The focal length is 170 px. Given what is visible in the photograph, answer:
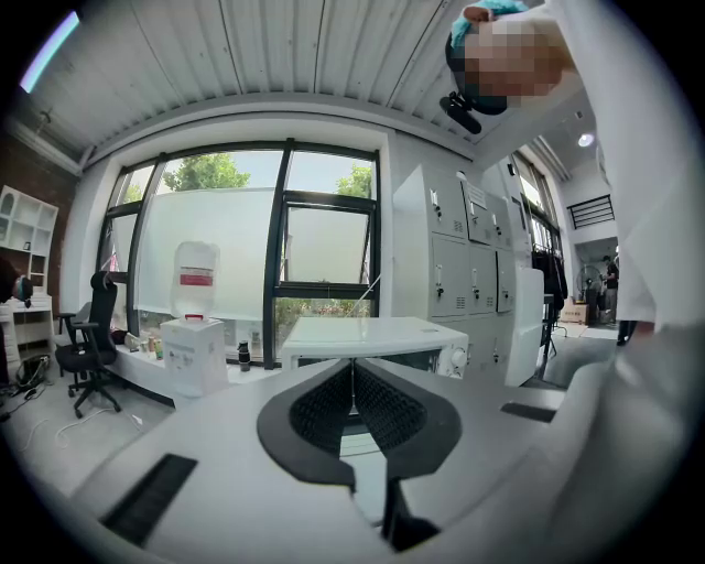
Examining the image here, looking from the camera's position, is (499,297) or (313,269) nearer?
(499,297)

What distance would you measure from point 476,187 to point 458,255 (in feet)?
1.942

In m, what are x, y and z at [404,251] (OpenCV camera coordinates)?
(0.356, -0.188, 1.074)

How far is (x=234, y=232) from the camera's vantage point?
1.316 meters

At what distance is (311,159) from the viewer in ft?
5.037

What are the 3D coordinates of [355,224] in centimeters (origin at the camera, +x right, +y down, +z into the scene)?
(3.9, -56.6, 164.2)

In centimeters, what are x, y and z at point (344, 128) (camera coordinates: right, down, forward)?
(-7.0, -148.8, 129.8)

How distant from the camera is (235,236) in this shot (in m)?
1.317

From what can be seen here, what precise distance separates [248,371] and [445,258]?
1644 millimetres

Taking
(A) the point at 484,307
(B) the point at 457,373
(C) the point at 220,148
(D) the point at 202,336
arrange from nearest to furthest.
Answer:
(B) the point at 457,373 → (D) the point at 202,336 → (A) the point at 484,307 → (C) the point at 220,148

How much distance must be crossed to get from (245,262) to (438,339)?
1.535 m

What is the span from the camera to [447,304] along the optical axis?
825mm

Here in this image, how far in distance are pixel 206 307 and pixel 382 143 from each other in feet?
6.999

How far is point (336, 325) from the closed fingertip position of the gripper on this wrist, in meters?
0.354

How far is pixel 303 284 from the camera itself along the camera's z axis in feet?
4.575

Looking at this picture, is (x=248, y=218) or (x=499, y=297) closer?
(x=499, y=297)

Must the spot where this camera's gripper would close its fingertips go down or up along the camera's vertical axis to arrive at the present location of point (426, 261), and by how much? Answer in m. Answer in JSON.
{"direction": "up", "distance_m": 0.149}

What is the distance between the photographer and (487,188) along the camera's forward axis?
5.401ft

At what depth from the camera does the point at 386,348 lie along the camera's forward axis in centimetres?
31.4

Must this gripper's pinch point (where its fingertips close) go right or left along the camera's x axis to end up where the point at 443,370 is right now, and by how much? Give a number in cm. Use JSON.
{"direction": "right", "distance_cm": 21.1}

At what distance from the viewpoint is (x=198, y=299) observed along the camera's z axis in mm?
765

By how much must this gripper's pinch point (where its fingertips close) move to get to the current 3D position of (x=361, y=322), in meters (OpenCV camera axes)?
(0.024, 0.079, 0.396)

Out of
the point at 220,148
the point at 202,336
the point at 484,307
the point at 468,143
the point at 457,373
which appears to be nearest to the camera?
the point at 457,373

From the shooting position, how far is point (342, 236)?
1.639 m

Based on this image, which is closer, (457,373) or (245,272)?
(457,373)

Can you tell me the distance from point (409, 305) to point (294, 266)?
3.764 feet

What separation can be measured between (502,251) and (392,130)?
156.1 centimetres
